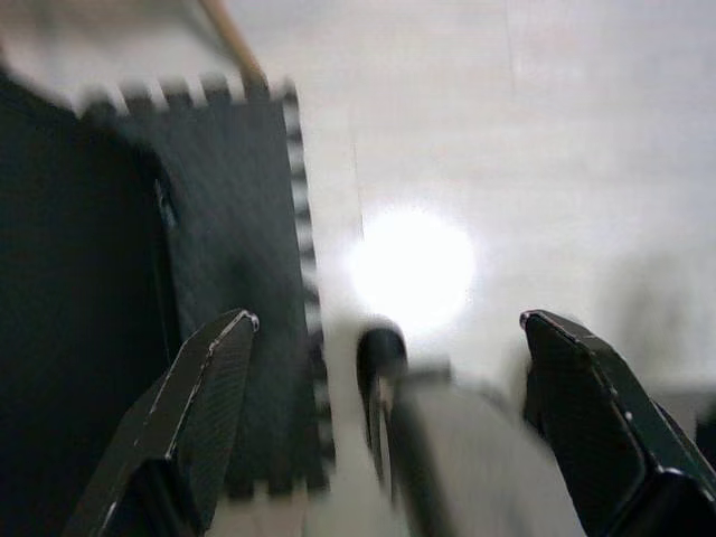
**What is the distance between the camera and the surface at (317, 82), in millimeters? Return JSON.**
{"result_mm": 613}

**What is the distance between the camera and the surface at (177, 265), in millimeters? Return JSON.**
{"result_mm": 617}

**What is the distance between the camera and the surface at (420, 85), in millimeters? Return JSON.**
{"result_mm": 618}

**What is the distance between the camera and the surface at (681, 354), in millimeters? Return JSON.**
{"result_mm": 623}

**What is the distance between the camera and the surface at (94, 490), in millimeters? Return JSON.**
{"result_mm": 61}

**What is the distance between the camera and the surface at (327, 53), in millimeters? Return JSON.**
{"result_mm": 613}

